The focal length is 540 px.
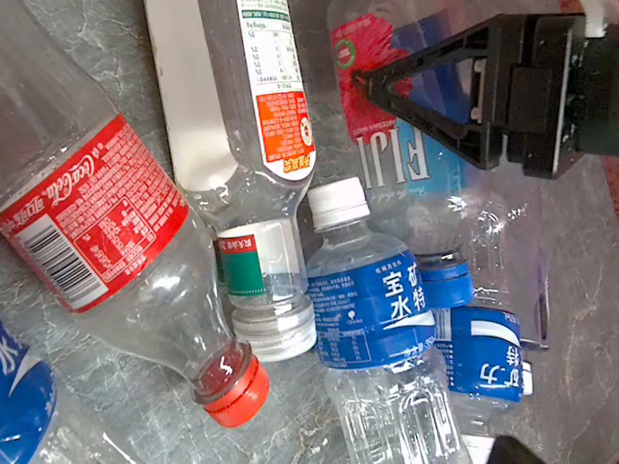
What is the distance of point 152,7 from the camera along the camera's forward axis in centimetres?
26.0

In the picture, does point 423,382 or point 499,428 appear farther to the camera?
point 499,428

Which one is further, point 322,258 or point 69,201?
point 322,258

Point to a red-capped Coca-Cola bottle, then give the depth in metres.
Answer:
[38, 152], 0.169 metres

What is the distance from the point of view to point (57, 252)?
0.588 ft

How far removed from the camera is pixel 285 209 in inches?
10.47

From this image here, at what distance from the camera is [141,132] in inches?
10.40

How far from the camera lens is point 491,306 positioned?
357 mm

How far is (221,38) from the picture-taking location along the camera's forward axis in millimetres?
238

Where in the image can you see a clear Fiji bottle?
(394, 152)

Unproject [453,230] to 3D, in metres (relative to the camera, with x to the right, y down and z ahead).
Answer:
(0.088, -0.004, 0.368)

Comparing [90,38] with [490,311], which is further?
[490,311]

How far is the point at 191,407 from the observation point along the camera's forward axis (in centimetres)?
26.4

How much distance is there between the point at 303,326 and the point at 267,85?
111mm

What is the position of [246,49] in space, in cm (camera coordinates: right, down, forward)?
(-2.9, -7.6, 23.1)

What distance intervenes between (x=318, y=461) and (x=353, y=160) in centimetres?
17.7

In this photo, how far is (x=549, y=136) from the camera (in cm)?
25.3

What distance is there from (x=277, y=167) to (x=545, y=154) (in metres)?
0.117

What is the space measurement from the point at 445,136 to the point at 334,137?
0.096 metres
